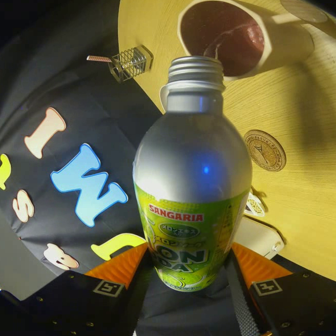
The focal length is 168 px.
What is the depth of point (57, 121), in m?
0.59
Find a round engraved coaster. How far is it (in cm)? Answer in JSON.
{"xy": [265, 150], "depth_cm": 31.8}
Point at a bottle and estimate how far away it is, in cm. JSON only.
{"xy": [192, 191], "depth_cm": 7.0}
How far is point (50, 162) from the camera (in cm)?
61.6
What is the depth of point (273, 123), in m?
0.25
